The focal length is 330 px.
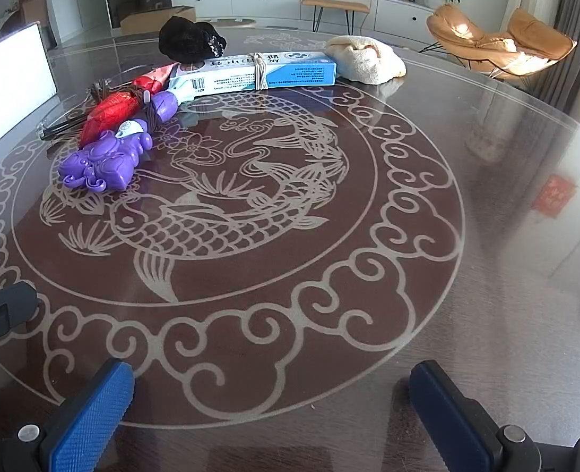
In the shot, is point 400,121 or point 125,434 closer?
point 125,434

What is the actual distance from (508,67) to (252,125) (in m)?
1.76

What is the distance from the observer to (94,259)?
137 mm

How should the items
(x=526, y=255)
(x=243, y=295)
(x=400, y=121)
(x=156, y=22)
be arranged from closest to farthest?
(x=243, y=295)
(x=526, y=255)
(x=400, y=121)
(x=156, y=22)

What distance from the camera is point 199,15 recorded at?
2.39 meters

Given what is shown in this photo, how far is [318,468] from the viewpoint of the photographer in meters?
0.09

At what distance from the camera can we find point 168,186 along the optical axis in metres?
0.17

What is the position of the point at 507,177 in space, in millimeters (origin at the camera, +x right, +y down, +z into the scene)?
(164, -48, 205)

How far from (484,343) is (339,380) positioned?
0.07 metres

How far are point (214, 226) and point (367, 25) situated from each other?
8.763ft

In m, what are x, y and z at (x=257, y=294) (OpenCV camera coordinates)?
(-0.013, 0.024, 0.130)

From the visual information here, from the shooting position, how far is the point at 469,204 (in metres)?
0.18

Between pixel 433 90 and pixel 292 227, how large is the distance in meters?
0.26

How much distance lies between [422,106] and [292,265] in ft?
0.72

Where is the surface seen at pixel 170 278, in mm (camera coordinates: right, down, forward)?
(-51, 18, 133)

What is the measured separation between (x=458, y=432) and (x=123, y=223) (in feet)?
0.55

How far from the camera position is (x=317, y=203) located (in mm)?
167

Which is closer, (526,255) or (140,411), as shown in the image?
(140,411)

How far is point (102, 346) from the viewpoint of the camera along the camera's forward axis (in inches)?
4.31

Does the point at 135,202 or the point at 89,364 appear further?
the point at 135,202

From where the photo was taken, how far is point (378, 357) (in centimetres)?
11.4

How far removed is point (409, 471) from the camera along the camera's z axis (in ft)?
0.28

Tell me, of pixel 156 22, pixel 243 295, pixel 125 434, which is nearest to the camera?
pixel 125 434
